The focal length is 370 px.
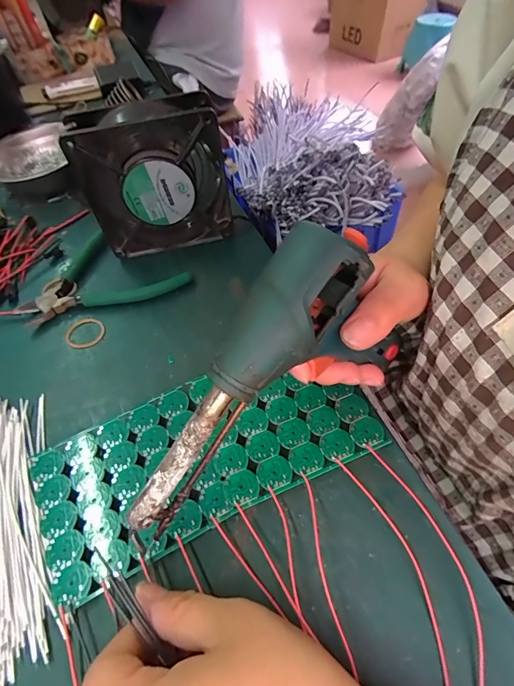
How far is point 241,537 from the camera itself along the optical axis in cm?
21.3

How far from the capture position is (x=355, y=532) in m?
0.211

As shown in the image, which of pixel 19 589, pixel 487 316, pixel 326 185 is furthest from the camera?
pixel 326 185

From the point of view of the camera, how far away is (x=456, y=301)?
19.4cm

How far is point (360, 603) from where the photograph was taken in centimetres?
19.3

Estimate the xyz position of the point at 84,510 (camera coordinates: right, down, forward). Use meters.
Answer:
(-0.103, 0.100, 0.220)

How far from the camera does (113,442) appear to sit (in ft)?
0.800

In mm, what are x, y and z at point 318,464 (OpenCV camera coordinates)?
(38, 75, 227)

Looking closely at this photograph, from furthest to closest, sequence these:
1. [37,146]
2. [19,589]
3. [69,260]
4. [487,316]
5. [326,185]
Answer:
[326,185]
[37,146]
[69,260]
[19,589]
[487,316]

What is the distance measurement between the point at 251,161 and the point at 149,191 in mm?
991

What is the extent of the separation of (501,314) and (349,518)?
0.137m

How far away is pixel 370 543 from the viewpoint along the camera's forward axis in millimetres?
208

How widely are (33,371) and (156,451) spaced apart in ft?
0.437

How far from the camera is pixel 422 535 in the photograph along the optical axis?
20.7cm

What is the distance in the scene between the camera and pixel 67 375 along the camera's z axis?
29.0 centimetres

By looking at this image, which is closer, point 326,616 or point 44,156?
point 326,616

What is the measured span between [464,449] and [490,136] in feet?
0.558

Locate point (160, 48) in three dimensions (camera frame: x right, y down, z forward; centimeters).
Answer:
(-27.9, -85.4, 107.1)

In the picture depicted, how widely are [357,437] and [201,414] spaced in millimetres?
113

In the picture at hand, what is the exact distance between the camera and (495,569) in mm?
258

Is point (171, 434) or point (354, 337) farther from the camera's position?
point (171, 434)

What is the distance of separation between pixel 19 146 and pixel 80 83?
261 mm

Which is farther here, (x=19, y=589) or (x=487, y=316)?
(x=19, y=589)
